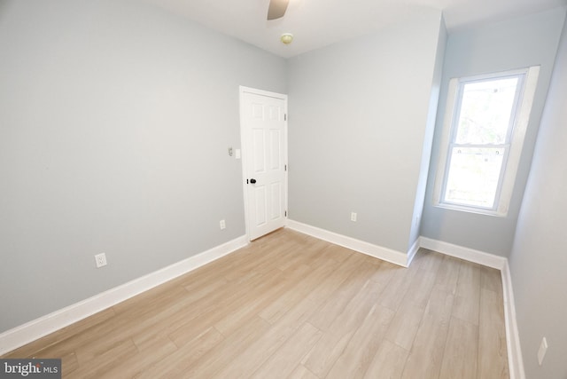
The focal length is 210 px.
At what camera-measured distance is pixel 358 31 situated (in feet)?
7.59

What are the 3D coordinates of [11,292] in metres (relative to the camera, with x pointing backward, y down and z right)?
(-1.48, 0.72, -1.91)

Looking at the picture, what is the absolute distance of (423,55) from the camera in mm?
2074

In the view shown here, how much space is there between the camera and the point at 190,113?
2.21m

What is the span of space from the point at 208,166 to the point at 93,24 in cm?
141

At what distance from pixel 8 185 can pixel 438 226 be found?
4.11m

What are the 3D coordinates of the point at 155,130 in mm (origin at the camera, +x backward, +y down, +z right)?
(-1996, -563, -1214)

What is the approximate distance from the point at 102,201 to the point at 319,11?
2.55 m

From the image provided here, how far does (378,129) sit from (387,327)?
1.98m

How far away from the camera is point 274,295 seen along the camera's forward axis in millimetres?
2062

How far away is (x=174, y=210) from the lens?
2.23 metres

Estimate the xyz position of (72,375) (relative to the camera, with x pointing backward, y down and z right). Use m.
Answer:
(-1.34, 1.19, -1.35)

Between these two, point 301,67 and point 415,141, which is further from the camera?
point 301,67

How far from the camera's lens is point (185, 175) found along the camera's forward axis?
2264mm

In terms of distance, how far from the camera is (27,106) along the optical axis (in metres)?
1.41

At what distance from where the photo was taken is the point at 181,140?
2.18m

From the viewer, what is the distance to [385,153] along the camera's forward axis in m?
2.44

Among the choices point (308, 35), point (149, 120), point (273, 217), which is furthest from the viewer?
point (273, 217)

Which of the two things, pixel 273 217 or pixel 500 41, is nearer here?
pixel 500 41

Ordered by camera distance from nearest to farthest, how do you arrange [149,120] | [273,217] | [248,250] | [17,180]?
1. [17,180]
2. [149,120]
3. [248,250]
4. [273,217]

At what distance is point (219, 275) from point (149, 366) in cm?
98

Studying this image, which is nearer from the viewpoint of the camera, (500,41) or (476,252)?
(500,41)

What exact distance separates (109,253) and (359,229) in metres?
2.71
